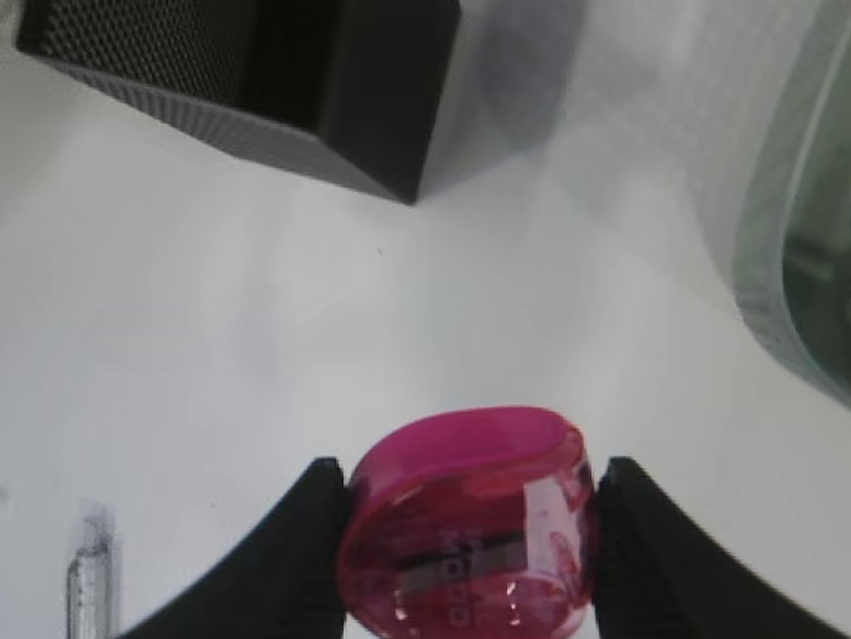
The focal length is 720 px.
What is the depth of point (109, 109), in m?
0.273
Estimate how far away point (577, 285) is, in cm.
25.7
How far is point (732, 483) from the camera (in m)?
0.254
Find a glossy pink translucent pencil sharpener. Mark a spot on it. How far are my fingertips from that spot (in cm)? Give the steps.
Where the fingertips would meet: pixel (467, 478), depth: about 12.1 cm
Glossy pink translucent pencil sharpener: pixel (466, 557), depth: about 10.8 cm
Forward = object depth - fingertip depth = 10.8 - 12.1 = -1.3 cm
Right of the fingertips: about 0.0 cm
Down from the fingertips: about 0.9 cm
Total distance = sqrt(forward^2 + right^2 + down^2) = sqrt((-1.3)^2 + 0.0^2 + 0.9^2) = 1.6 cm
